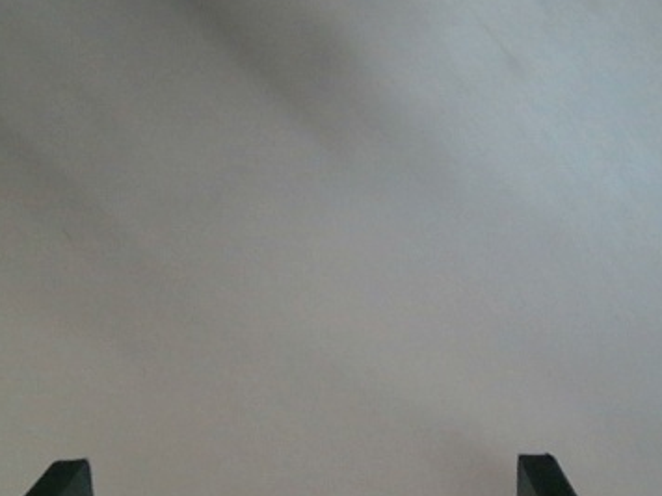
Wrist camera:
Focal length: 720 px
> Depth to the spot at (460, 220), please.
Around 381 mm
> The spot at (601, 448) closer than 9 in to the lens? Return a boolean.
False
